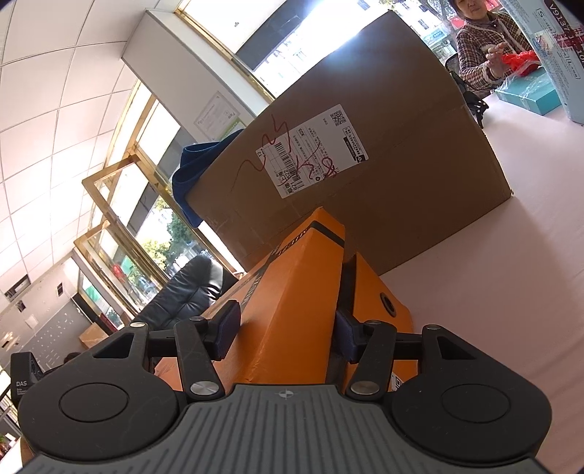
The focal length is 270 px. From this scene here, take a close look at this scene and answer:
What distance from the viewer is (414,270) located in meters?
0.329

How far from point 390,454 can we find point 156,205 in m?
3.651

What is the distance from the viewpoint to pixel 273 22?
235.6 cm

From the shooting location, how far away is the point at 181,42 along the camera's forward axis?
1.430 m

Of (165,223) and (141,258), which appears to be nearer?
(141,258)

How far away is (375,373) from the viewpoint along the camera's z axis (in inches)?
2.46

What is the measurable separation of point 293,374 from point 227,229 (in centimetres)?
33.6

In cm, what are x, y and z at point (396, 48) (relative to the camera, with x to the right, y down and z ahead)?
(12.4, -21.9, 22.5)

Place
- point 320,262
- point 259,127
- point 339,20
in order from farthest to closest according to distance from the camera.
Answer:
point 339,20 > point 259,127 > point 320,262

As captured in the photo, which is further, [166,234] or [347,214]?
[166,234]

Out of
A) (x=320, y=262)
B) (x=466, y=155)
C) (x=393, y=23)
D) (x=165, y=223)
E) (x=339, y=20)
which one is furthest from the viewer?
(x=165, y=223)

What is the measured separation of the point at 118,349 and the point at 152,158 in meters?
3.328

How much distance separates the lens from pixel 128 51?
155.2 centimetres

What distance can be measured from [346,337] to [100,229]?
14.699ft

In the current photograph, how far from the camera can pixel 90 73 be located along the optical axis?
1460 millimetres

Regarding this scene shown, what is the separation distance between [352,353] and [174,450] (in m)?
0.070

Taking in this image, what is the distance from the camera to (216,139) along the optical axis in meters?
1.751

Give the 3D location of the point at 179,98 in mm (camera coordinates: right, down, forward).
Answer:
(-769, -1069, 1667)

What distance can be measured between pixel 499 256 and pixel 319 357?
0.248 metres

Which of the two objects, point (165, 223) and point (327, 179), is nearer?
point (327, 179)

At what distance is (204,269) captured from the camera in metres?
2.235

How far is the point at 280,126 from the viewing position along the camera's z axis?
0.313 m

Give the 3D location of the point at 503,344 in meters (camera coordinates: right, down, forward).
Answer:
(0.175, 0.080, 0.155)
